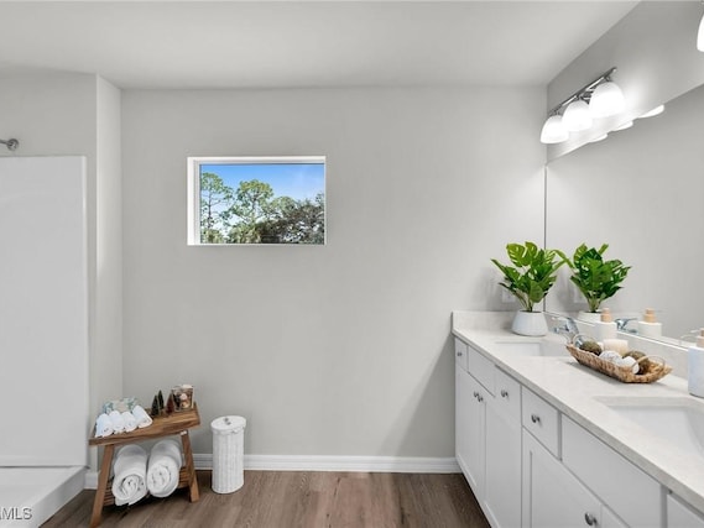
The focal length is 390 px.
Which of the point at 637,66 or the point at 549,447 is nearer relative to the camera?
the point at 549,447

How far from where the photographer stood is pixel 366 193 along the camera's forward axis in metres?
2.52

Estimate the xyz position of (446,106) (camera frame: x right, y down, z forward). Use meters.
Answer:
(0.59, -1.00, 2.52)

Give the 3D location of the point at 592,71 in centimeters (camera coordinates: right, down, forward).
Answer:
(124, -100, 208)

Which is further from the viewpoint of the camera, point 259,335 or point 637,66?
point 259,335

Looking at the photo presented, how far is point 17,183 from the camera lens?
2282 mm

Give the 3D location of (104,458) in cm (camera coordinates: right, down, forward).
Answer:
(-128, 100, 200)

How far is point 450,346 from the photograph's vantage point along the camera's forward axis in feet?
8.31

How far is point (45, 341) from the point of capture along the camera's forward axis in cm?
230

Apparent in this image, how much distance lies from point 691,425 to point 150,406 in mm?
2722

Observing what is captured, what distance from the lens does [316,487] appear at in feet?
7.63

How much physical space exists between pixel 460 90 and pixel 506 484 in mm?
2197

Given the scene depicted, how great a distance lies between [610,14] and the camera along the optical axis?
5.97 feet

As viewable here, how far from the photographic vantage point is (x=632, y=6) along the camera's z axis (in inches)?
69.9

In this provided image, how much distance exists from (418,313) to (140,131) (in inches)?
84.7

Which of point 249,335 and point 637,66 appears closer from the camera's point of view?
point 637,66

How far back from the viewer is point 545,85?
2511 millimetres

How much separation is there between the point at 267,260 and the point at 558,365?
1711 mm

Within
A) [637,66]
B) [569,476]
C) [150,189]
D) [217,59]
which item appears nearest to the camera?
[569,476]

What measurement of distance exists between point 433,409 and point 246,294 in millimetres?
1408

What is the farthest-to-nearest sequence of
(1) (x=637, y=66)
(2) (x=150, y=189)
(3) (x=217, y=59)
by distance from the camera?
(2) (x=150, y=189)
(3) (x=217, y=59)
(1) (x=637, y=66)

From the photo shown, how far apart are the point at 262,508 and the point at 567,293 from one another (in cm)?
209

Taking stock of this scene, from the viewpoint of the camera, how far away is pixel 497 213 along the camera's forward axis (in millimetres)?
2519
